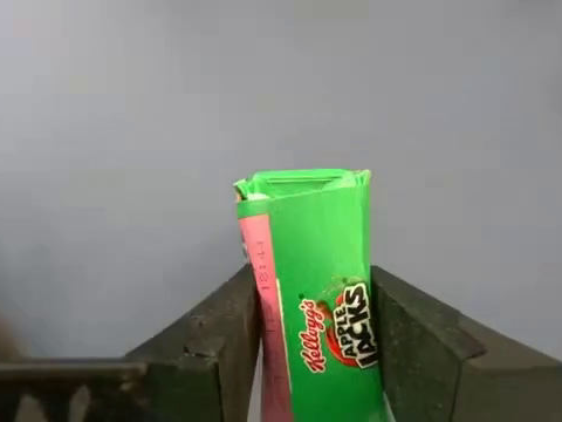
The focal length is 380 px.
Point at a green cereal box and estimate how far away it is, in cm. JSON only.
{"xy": [309, 292], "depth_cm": 8.8}
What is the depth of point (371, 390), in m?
0.088
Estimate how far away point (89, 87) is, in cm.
26.1
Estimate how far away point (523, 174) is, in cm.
30.2
